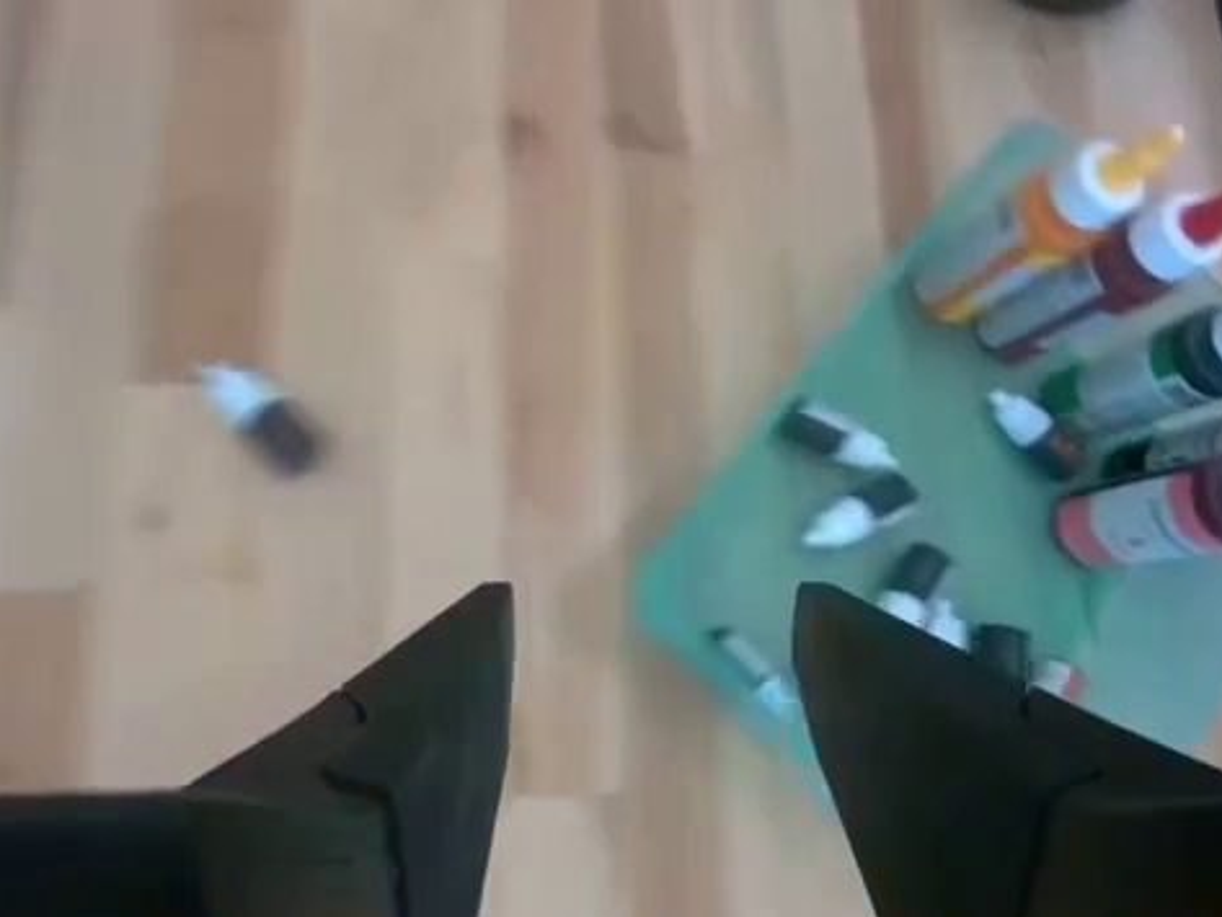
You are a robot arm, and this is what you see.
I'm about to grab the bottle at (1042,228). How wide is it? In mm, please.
A gripper closing on the bottle at (1042,228) needs an opening of about 31mm.
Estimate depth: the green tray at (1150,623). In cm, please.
The depth of the green tray at (1150,623) is 36.3cm.
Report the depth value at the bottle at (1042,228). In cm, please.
In this image, the depth of the bottle at (1042,228) is roughly 30.4cm.
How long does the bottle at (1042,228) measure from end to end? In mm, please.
The physical length of the bottle at (1042,228) comes to roughly 111mm.
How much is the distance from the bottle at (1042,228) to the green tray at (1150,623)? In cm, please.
Measured in 3D, the distance from the bottle at (1042,228) to the green tray at (1150,623) is 18.4cm.
